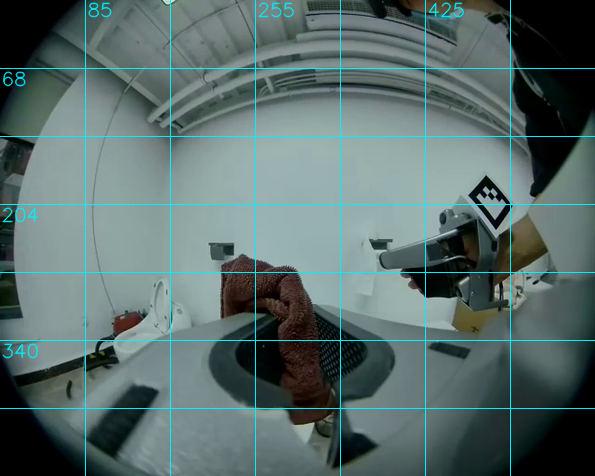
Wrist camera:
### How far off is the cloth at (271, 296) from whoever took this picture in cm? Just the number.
8.6

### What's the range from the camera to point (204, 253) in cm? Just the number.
111.0

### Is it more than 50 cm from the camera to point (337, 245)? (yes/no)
yes

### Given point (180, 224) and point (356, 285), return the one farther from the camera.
point (180, 224)

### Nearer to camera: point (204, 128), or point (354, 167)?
point (354, 167)

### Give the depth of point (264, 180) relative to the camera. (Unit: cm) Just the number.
103.7

